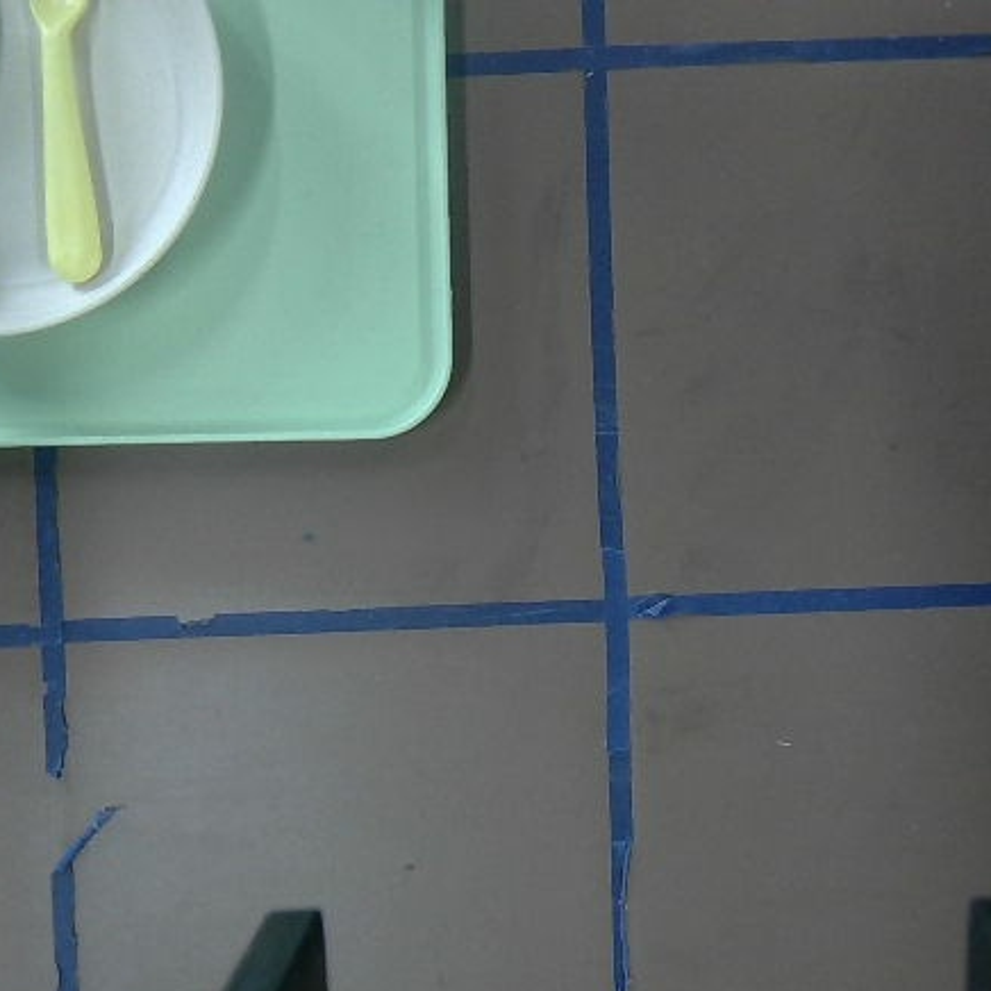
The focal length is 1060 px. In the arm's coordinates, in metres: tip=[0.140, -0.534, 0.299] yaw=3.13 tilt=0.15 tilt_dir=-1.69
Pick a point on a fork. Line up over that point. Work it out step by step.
Fork: at (73, 228)
Spot straight below the gripper: (585, 712)
Gap right in the image ≈ -0.209 m
Gap up in the image ≈ 0.211 m
Image right, in the arm's axes = (cos(yaw), sin(yaw)) = (cos(3.13), sin(3.13)) = (-1.000, 0.012)
Image up, in the arm's axes = (-sin(yaw), cos(yaw)) = (-0.012, -1.000)
Move = gap right * image right + gap up * image up = -0.209 * (-1.000, 0.012) + 0.211 * (-0.012, -1.000) = (0.206, -0.214) m
Target = tip + move = (0.140, -0.534) + (0.206, -0.214) = (0.346, -0.748) m
Length of the move = sqrt(0.206^2 + (-0.214)^2) = 0.297 m
Lined up before the move (within 0.02 m)? 0.297 >= 0.02, so no
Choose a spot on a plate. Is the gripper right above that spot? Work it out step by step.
Plate: at (151, 69)
Spot straight below the gripper: (585, 712)
Gap right in the image ≈ -0.179 m
Gap up in the image ≈ 0.281 m
Image right, in the arm's axes = (cos(yaw), sin(yaw)) = (cos(3.13), sin(3.13)) = (-1.000, 0.012)
Image up, in the arm's axes = (-sin(yaw), cos(yaw)) = (-0.012, -1.000)
Move = gap right * image right + gap up * image up = -0.179 * (-1.000, 0.012) + 0.281 * (-0.012, -1.000) = (0.176, -0.283) m
Target = tip + move = (0.140, -0.534) + (0.176, -0.283) = (0.316, -0.817) m
Length of the move = sqrt(0.176^2 + (-0.283)^2) = 0.333 m
Lined up (within 0.02 m)? 0.333 >= 0.02, so no
